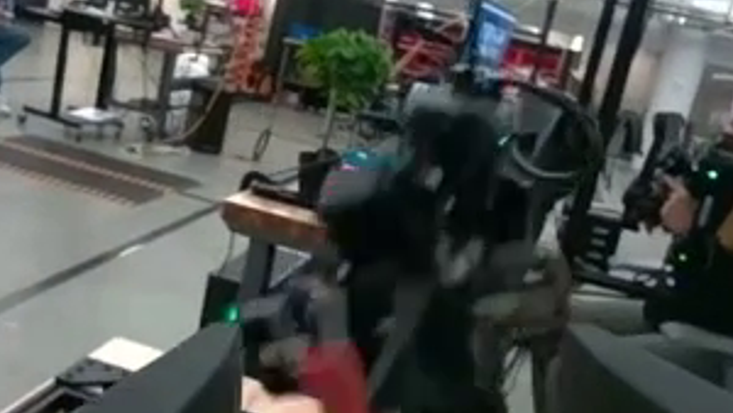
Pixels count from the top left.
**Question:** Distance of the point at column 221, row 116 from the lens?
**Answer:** Estimated at 217.9in.

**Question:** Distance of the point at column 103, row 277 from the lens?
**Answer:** Estimated at 135.7in.

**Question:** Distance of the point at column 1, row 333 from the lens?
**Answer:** Estimated at 107.3in.

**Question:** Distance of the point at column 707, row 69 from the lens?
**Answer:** Estimated at 194.7in.

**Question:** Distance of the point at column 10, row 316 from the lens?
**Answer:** Estimated at 113.0in.

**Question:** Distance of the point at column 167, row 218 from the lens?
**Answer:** Estimated at 176.9in.

